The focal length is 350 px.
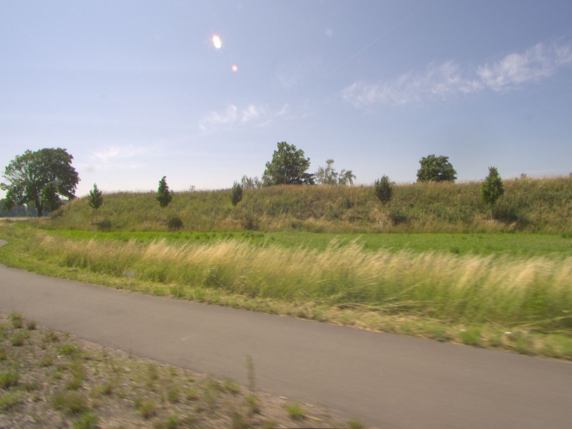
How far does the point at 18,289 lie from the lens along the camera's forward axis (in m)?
9.23

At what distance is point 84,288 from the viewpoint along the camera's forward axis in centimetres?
944

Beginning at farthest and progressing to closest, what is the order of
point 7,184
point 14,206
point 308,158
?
point 7,184 → point 14,206 → point 308,158

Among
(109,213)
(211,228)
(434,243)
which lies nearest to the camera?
(434,243)

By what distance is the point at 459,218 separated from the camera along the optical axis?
122 ft

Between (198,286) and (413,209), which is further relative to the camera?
(413,209)

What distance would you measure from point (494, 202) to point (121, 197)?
5108cm

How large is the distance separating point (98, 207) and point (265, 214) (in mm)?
24200

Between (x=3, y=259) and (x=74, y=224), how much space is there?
37641mm

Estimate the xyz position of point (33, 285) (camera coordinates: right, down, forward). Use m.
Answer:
(-6.77, 1.85, 9.82)

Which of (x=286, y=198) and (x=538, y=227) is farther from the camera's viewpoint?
(x=286, y=198)

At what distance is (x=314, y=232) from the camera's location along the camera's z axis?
3849cm

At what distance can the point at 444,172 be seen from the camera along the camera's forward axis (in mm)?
57658

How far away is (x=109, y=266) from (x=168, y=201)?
36.5 m

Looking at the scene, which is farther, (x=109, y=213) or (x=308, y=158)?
(x=308, y=158)

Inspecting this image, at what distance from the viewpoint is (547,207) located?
36.4 metres

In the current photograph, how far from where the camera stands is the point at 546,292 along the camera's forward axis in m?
5.70

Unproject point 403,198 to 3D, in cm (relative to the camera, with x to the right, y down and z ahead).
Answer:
(1465, -184, 4288)

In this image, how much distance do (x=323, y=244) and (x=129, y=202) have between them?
38.3 metres

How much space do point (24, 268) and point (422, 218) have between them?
116 feet

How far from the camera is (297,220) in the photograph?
4357 cm

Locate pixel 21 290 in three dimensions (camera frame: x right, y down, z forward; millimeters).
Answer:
(-6589, 1839, 9167)

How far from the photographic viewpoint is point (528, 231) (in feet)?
111
